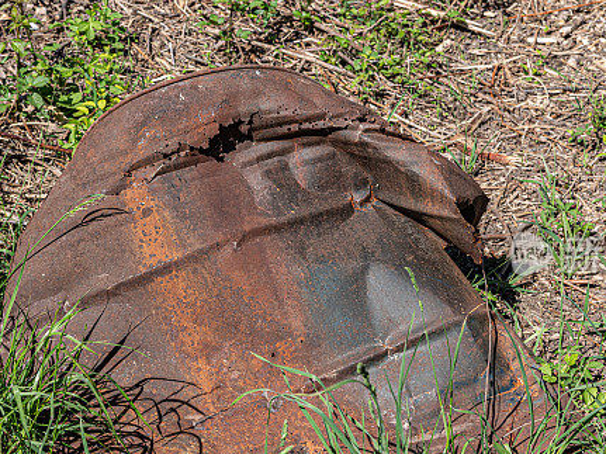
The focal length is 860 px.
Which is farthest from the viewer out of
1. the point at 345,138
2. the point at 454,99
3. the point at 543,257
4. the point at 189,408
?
the point at 454,99

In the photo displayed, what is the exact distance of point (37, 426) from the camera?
2.21 meters

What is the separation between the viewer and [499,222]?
137 inches

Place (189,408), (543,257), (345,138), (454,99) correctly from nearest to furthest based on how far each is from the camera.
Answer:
(189,408)
(345,138)
(543,257)
(454,99)

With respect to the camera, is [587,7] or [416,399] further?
[587,7]

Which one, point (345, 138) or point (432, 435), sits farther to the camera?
point (345, 138)

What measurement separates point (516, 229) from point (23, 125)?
2053 mm

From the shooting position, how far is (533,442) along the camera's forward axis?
2.15 meters

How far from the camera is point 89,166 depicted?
238cm

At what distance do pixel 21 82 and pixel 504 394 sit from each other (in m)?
2.42

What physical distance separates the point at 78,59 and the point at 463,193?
80.6 inches

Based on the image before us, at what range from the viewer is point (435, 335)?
2102 millimetres

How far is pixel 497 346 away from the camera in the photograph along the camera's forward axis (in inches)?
85.7

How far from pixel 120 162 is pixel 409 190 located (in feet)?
2.61

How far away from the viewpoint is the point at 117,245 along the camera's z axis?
7.11 ft

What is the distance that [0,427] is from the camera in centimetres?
214

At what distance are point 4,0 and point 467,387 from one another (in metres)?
2.99

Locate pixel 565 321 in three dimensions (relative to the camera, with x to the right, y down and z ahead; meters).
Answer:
(0.92, 0.33, 3.05)

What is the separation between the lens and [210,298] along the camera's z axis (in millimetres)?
2079

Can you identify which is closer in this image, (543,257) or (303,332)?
(303,332)

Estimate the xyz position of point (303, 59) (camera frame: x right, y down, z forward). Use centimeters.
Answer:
(0, -78, 405)

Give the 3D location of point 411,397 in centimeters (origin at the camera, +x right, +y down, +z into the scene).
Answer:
(26, 41, 206)

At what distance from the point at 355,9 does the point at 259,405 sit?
2.82 meters
